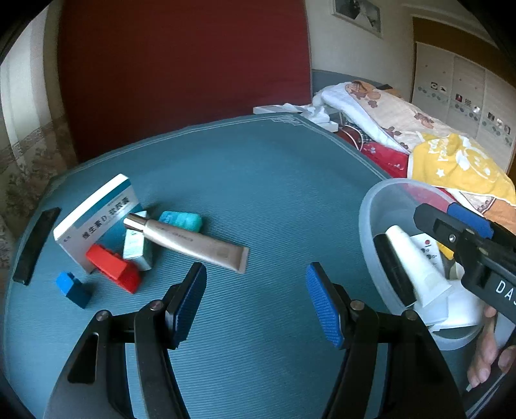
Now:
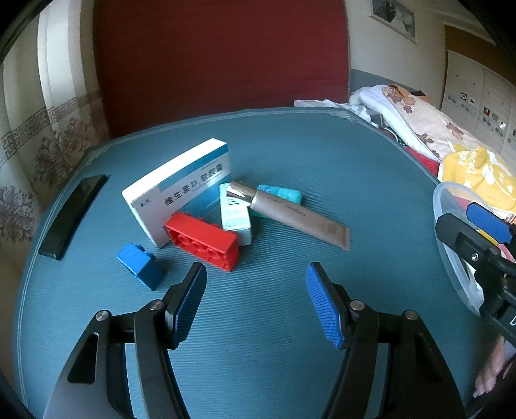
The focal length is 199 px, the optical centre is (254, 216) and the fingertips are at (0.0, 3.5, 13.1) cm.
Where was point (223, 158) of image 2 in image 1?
[128, 191]
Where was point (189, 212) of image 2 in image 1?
[103, 243]
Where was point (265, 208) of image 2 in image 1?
[154, 236]
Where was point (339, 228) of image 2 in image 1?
[233, 250]
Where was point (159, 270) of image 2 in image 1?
[86, 293]
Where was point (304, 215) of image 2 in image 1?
[192, 241]
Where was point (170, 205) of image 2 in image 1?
[88, 238]
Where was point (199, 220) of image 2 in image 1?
[106, 251]
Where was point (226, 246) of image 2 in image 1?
[118, 273]
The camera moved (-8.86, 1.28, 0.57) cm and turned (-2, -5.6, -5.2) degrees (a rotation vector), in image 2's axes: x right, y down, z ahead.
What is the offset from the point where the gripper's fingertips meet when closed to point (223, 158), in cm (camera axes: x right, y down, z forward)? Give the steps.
Same point in image 1: (128, 191)
Lens distortion: too large to triangulate
Estimated depth: about 19.6 cm
Right of the camera: about -3.2 cm
Down from the camera: about -6.0 cm
Offset = (right, down, depth) - fingertips = (-3.2, -6.0, 19.6) - (0.0, 3.5, 13.1) = (-3.2, -9.5, 6.5) cm
Is that point where the fingertips would close? no
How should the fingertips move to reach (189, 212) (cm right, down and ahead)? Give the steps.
Same point in image 1: (103, 243)
Lens distortion: too large to triangulate
Estimated depth: about 19.3 cm
Right of the camera: about -6.6 cm
Down from the camera: about -0.4 cm
Offset = (right, down, depth) - fingertips = (-6.6, -0.4, 19.3) - (0.0, 3.5, 13.1) = (-6.6, -3.9, 6.2) cm
Is that point where the fingertips would close? no
